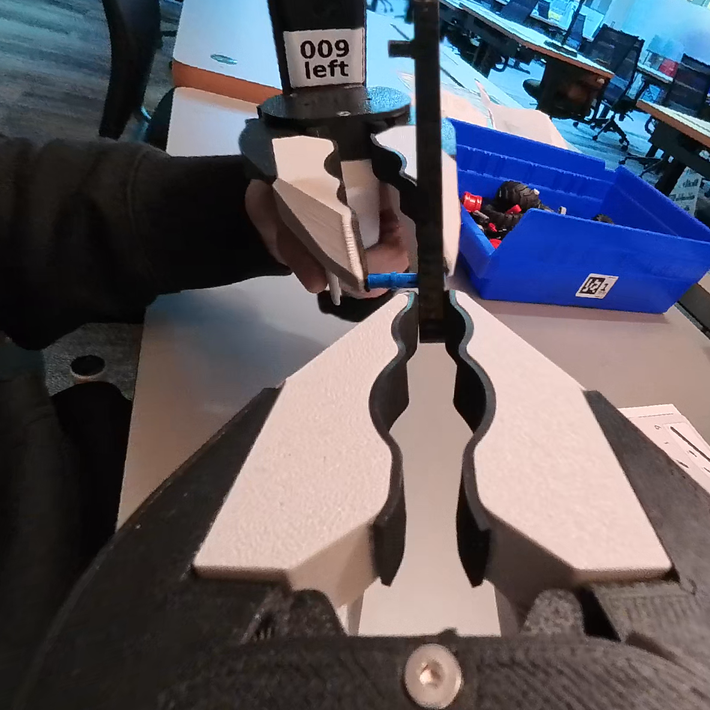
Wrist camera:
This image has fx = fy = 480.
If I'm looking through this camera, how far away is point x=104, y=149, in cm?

31.8 cm

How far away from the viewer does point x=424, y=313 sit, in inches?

5.4 in

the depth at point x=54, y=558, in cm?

24.1 cm

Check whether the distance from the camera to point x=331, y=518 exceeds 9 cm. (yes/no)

no

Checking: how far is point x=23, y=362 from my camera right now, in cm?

37.5 cm

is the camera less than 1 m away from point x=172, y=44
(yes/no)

no

